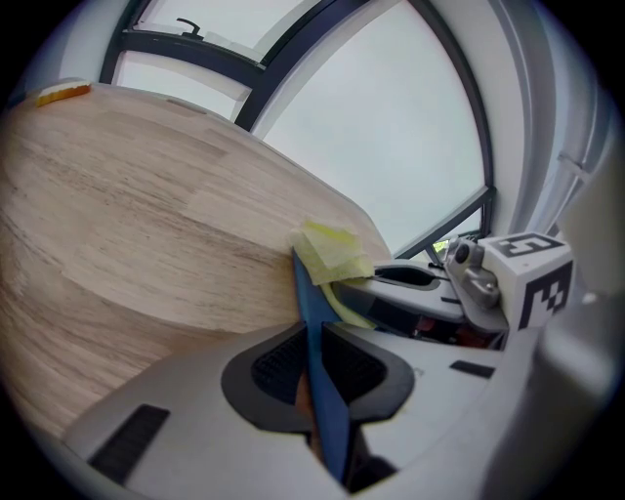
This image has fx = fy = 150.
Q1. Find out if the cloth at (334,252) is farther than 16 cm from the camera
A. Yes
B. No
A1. B

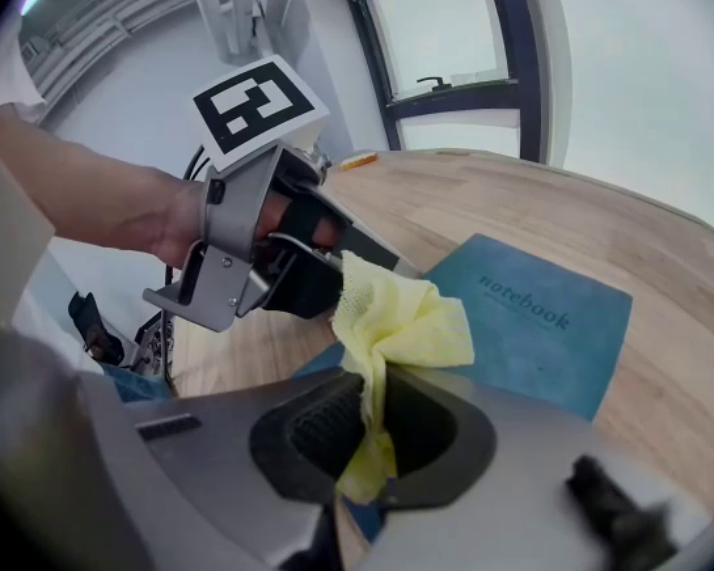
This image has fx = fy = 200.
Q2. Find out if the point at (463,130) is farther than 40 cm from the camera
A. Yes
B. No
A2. A

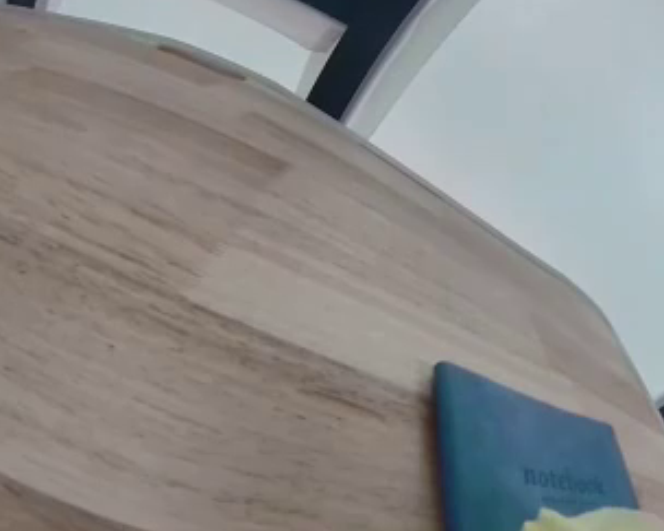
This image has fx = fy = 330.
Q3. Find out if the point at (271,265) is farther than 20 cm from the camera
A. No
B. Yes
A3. A

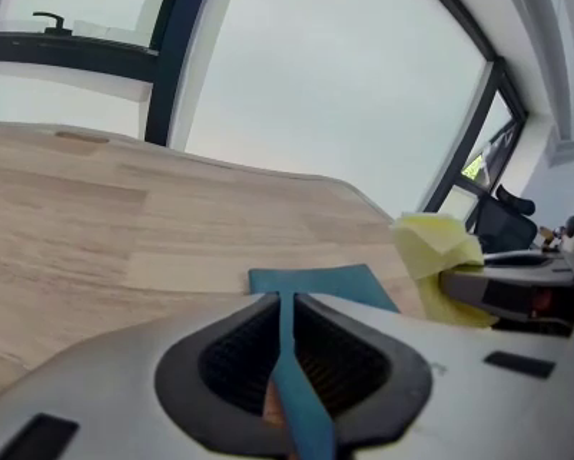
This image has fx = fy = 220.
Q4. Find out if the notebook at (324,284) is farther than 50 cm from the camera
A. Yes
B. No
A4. B

